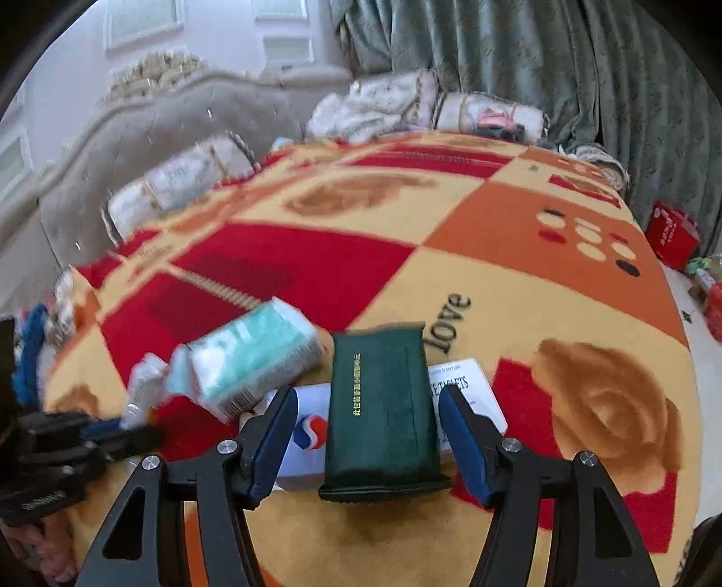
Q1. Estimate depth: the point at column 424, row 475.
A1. 9.2 centimetres

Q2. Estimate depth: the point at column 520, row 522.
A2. 4.4 centimetres

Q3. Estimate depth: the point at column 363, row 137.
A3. 128.2 centimetres

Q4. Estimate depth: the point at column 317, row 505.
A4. 11.0 centimetres

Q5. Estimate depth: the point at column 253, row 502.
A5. 6.1 centimetres

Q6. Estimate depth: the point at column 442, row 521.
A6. 9.7 centimetres

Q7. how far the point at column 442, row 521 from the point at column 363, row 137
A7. 160.8 centimetres

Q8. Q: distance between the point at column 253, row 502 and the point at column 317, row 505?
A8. 6.1 centimetres

